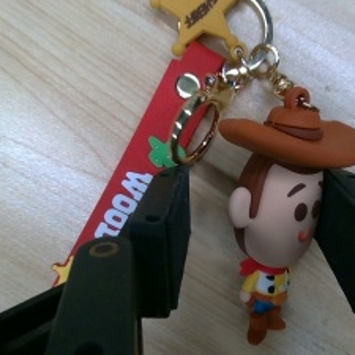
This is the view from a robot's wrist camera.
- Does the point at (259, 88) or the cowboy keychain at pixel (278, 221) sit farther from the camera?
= point at (259, 88)
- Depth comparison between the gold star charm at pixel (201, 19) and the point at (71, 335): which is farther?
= gold star charm at pixel (201, 19)
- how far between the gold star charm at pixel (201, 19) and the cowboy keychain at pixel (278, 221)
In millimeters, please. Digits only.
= 67
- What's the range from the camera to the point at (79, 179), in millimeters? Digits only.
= 118
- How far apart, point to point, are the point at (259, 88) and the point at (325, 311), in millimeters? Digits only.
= 79
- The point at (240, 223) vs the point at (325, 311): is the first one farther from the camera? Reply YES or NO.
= NO
